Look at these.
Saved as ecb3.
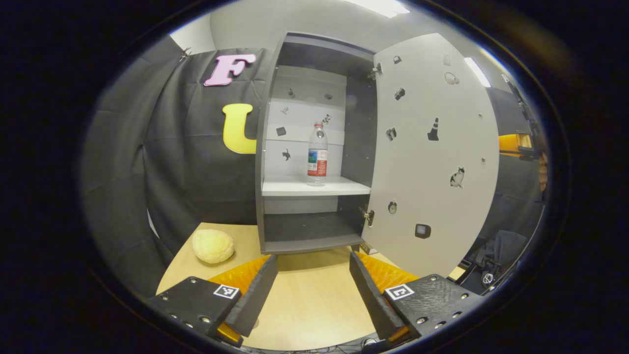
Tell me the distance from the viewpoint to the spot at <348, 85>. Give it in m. 0.64
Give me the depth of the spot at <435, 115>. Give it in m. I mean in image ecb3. 0.24
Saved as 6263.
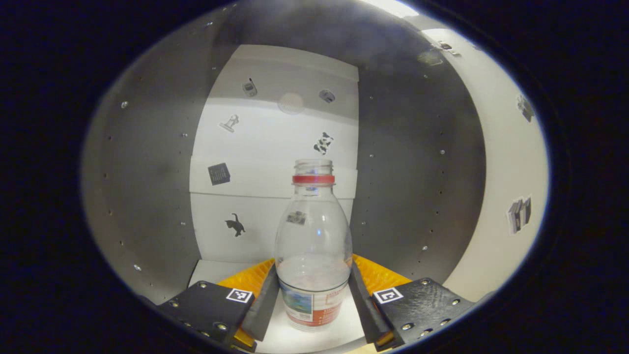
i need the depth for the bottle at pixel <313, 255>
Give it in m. 0.09
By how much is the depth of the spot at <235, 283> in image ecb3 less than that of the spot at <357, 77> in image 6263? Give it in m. 0.28
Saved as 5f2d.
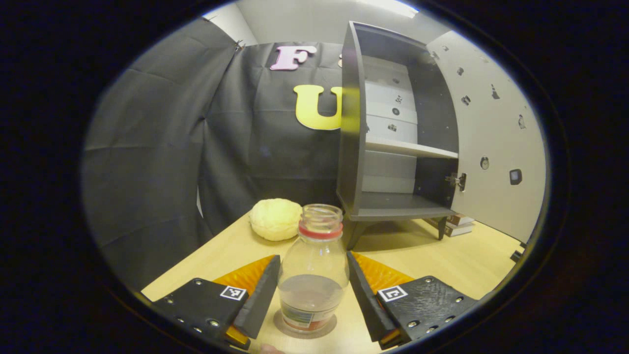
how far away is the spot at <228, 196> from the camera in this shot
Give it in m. 0.76
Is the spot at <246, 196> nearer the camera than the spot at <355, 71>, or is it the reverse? spot at <355, 71>
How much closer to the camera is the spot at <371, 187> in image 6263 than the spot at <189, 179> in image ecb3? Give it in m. 0.35
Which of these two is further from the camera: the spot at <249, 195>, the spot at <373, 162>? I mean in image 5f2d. spot at <249, 195>
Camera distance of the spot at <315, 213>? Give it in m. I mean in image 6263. 0.10
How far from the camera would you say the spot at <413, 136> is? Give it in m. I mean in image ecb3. 0.31
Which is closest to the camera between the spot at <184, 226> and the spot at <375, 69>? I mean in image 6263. spot at <184, 226>
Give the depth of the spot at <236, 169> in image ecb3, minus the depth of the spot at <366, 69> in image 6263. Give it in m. 0.43
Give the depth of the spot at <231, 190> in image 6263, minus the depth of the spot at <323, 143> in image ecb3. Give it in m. -0.21
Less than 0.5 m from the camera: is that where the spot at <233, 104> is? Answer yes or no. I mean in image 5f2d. no
